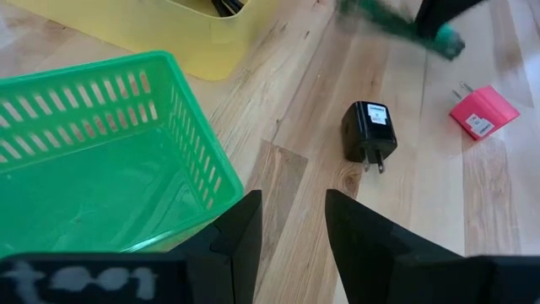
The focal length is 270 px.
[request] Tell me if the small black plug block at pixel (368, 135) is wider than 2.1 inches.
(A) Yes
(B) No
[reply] B
